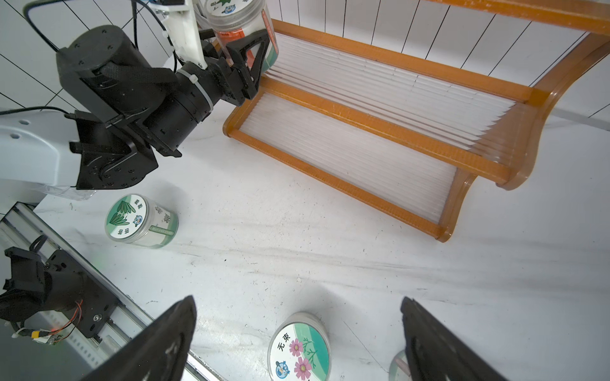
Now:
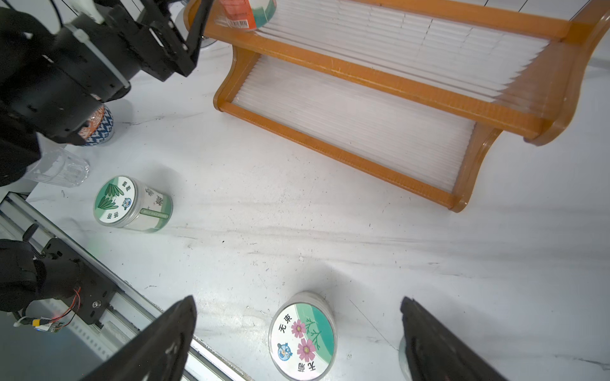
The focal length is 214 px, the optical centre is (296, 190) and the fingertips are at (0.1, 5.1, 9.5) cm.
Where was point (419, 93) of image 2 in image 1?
[407, 138]
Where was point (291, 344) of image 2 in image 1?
[288, 363]
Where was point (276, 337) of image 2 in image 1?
[274, 354]
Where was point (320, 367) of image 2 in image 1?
out of view
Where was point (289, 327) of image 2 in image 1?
[287, 346]
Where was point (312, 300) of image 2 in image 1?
[309, 320]
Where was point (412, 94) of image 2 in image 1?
[402, 139]
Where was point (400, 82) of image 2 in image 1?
[391, 128]
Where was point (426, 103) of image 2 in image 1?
[413, 147]
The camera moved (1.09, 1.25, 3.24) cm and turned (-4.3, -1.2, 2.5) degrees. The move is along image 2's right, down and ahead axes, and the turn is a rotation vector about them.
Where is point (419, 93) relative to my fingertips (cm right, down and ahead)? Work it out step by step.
In image 1: (407, 138)
Lens distortion: small, but non-square pixels can throw off triangulation
Depth ~ 24.7 cm
Right of the camera ~ 14.3 cm
Down from the camera ~ -10.5 cm
Offset = (right, down, depth) - fingertips = (14.3, -10.5, 24.7) - (0.1, 5.1, 9.5) = (14.2, -15.6, 15.2) cm
Between the fingers? no
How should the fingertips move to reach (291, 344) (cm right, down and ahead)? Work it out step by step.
In image 1: (288, 363)
Lens distortion: small
With the camera's turn undone = (288, 363) rotated by (4.3, 1.2, -2.5) degrees = (300, 338)
Disparity in x = 300 - 291 = 9 px, too small to triangulate
Depth ~ 25.2 cm
Right of the camera ~ -0.6 cm
Down from the camera ~ 17.0 cm
Offset = (right, down, depth) - fingertips = (-0.6, 17.0, 25.2) - (0.1, 5.1, 9.5) = (-0.7, 11.9, 15.7) cm
Between the fingers? no
